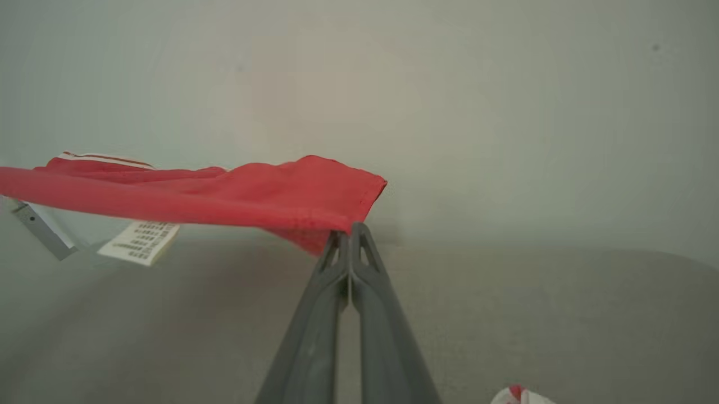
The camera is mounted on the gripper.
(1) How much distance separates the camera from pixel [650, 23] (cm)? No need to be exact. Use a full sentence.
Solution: Along the camera's viewing axis, pixel [650, 23] is 28 centimeters out.
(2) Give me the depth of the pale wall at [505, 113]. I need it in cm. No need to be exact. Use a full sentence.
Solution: Measured from the camera, the pale wall at [505, 113] is 37 centimeters away.
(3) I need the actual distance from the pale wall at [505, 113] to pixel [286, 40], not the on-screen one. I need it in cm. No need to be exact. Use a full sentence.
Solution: The distance separating the pale wall at [505, 113] and pixel [286, 40] is roughly 32 centimeters.
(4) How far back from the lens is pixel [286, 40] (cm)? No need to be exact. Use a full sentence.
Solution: The camera depth at pixel [286, 40] is 39 centimeters.
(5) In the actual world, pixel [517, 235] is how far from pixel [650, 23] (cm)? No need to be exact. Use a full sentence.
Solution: The vector from pixel [517, 235] to pixel [650, 23] has a length of 32 centimeters.
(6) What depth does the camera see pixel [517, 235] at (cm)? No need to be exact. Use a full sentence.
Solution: The distance from the camera to pixel [517, 235] is 45 centimeters.
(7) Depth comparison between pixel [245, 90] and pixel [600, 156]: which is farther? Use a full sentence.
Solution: Of pixel [245, 90] and pixel [600, 156], the camera is farther from pixel [245, 90].
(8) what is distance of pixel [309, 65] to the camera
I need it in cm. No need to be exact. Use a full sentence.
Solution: Looking through the camera, pixel [309, 65] is about 40 centimeters away.
